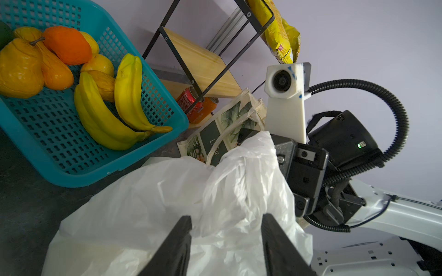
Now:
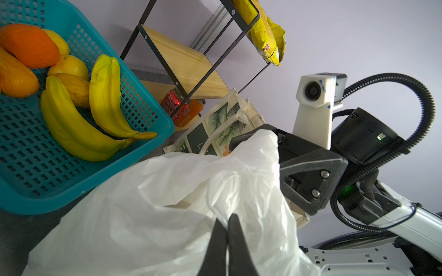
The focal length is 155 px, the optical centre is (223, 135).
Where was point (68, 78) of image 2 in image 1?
[98, 74]
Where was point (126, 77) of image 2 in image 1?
[147, 75]
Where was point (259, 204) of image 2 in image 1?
[264, 183]
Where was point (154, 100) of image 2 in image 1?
[171, 97]
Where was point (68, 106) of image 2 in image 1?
[97, 99]
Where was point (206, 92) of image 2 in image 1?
[219, 91]
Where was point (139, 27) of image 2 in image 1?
[160, 29]
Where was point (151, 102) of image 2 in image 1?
[168, 98]
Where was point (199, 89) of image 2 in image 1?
[212, 88]
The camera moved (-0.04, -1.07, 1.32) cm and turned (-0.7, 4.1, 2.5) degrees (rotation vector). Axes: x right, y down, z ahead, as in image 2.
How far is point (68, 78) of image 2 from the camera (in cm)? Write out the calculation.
Same point in image 1: (98, 74)
Lens distortion: small
With the camera's turn undone = (98, 74) rotated by (0.7, -4.1, -2.5) degrees = (75, 74)
Parallax in x = 75 - 68 = 7 px, too small to triangulate
Estimated depth ≈ 29.6 cm
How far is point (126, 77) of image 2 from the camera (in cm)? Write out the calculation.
Same point in image 1: (147, 75)
Lens distortion: small
With the camera's turn undone = (147, 75) rotated by (0.7, -4.1, -2.5) degrees = (130, 74)
Parallax in x = 130 - 126 = 4 px, too small to triangulate
Estimated depth ≈ 34.8 cm
